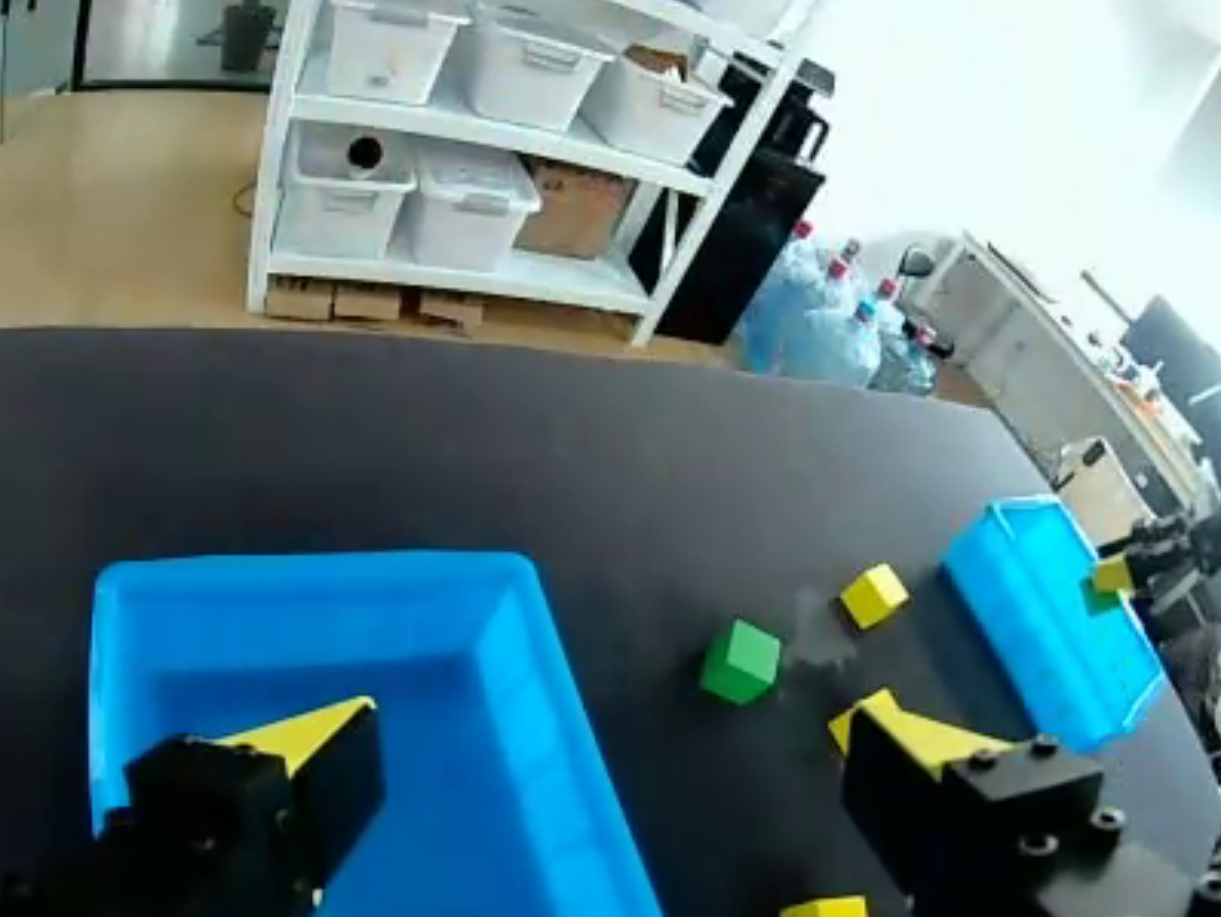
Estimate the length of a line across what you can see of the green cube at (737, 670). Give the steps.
Actual span ≈ 4.1 cm
Opposite edges: (724, 698), (759, 630)
Span in the image = √((759 − 724)² + (698 − 630)²) = 76 px
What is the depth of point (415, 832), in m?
0.224
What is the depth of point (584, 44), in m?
1.274
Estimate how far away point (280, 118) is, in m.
1.068
